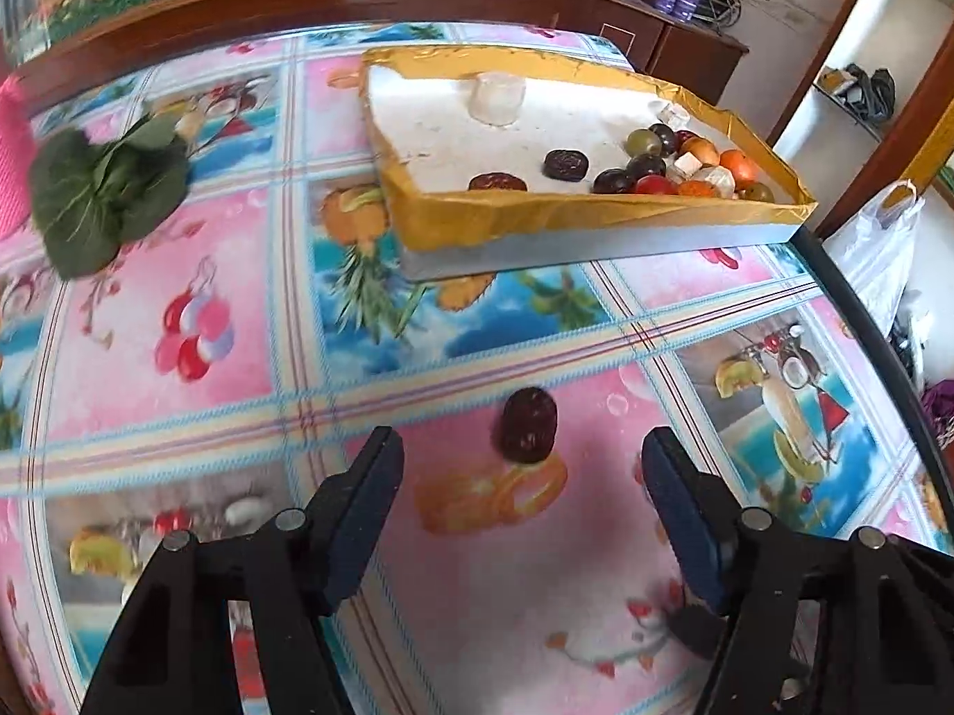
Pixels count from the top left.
**Question:** Tell me the width of the dark red date at pixel (529, 426) in the real world. A rough figure will do. Tell me briefly.
**Answer:** roughly 21 mm

**Question:** I'm trying to figure out if the dark red date at pixel (529, 426) or the gold-taped white box at pixel (595, 214) is closer to the camera. Which? Tell me briefly.
**Answer:** The closer one is the dark red date.

